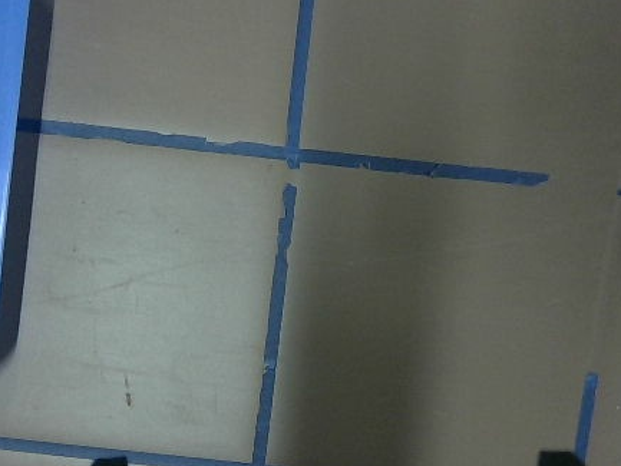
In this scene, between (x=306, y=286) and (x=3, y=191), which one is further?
(x=306, y=286)

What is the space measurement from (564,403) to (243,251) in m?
0.267

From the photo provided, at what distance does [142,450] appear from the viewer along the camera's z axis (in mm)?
497

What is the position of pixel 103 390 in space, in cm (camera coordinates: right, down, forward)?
(-15.4, 11.8, 49.0)

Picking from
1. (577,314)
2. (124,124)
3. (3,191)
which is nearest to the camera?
(3,191)

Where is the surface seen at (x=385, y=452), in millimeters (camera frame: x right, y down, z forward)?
(56, 166, 507)

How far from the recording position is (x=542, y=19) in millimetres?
477

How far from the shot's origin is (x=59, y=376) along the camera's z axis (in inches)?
19.18

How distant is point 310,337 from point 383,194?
0.118 meters

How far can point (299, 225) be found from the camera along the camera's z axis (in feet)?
1.588

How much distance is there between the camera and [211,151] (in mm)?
475

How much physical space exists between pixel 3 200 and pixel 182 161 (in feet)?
0.408

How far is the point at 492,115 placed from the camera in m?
0.482

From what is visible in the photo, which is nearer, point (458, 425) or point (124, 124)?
point (124, 124)

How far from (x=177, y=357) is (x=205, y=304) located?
0.046 meters

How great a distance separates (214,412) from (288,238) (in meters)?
0.142

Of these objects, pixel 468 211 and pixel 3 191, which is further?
pixel 468 211

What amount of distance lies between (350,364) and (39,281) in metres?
0.237

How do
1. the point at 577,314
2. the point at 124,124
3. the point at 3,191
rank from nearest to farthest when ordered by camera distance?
1. the point at 3,191
2. the point at 124,124
3. the point at 577,314

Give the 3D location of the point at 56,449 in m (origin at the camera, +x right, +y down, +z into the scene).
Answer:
(-0.191, 0.164, 0.494)

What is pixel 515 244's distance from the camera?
494 millimetres

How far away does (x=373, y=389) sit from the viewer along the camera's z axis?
50.1 centimetres

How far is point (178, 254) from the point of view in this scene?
0.482 m
